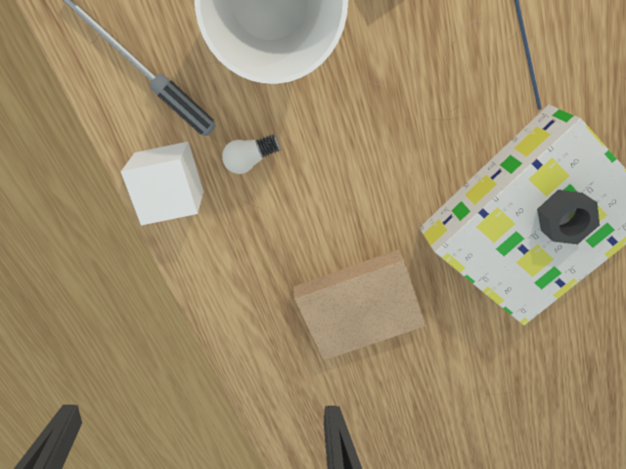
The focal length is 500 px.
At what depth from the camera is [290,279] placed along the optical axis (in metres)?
0.49

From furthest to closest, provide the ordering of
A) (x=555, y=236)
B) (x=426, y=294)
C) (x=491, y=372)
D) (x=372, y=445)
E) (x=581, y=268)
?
(x=372, y=445) > (x=491, y=372) > (x=426, y=294) > (x=581, y=268) > (x=555, y=236)

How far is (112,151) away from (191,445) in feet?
5.13

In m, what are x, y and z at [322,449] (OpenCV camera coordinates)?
(0.011, 0.264, 0.609)

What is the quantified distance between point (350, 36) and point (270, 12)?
0.216 ft

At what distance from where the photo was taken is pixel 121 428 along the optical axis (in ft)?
5.46

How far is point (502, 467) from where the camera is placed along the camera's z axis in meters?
0.65

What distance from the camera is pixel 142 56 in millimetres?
386

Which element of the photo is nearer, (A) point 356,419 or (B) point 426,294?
(B) point 426,294

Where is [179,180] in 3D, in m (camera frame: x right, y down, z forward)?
(-0.105, -0.043, 0.386)

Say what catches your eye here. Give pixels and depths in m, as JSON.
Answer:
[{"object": "cube", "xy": [163, 183], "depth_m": 0.386}, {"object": "bulb", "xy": [248, 152], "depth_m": 0.405}, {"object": "cup", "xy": [271, 35], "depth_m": 0.385}, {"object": "screwdriver", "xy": [157, 81], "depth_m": 0.381}, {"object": "box", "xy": [359, 305], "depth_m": 0.486}, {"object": "nut", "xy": [575, 224], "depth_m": 0.425}]

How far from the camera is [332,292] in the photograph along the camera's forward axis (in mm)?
476

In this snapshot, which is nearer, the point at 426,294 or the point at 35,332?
the point at 426,294

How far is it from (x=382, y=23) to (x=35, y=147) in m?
1.11

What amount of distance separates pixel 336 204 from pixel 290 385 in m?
0.22

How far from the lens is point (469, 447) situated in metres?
0.63

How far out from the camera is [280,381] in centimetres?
55.2

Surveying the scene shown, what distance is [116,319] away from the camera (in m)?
1.46
